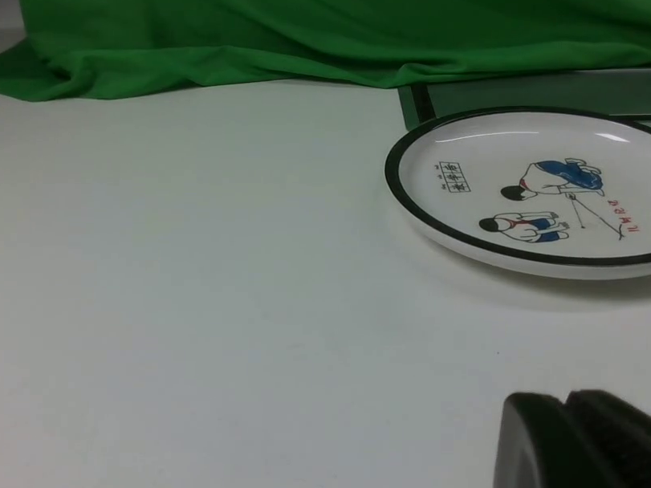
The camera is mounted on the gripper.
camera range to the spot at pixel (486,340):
34 centimetres
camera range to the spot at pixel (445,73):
60 centimetres
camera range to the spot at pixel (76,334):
35 centimetres
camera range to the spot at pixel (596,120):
49 centimetres
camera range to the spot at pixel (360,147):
51 centimetres
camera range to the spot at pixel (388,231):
42 centimetres
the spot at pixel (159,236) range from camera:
42 centimetres
